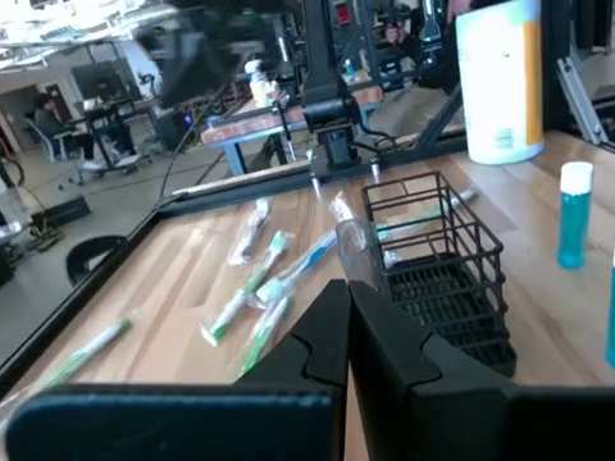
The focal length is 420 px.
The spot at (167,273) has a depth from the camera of 58.8 cm.
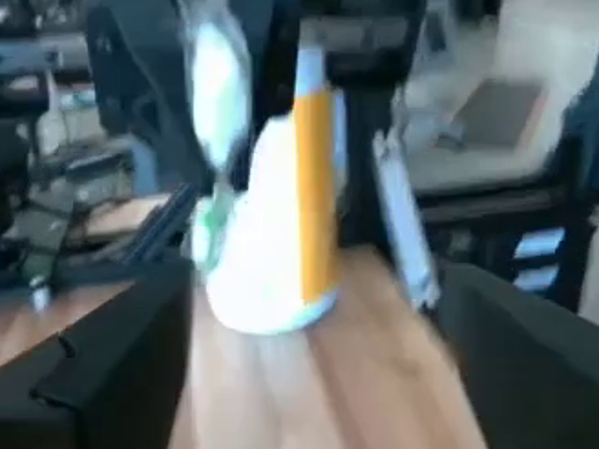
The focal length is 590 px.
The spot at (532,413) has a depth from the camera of 8.2 cm.
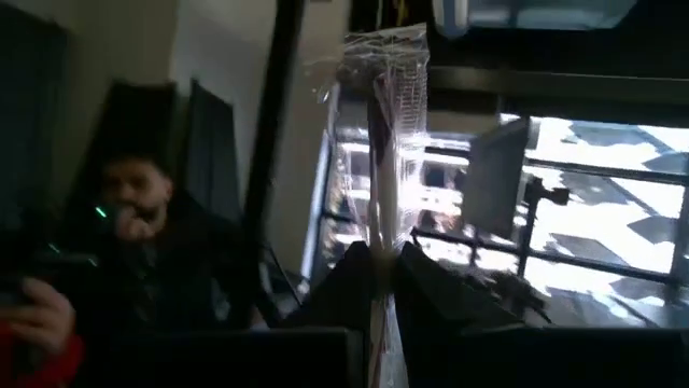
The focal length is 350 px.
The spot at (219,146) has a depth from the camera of 282.3 cm.
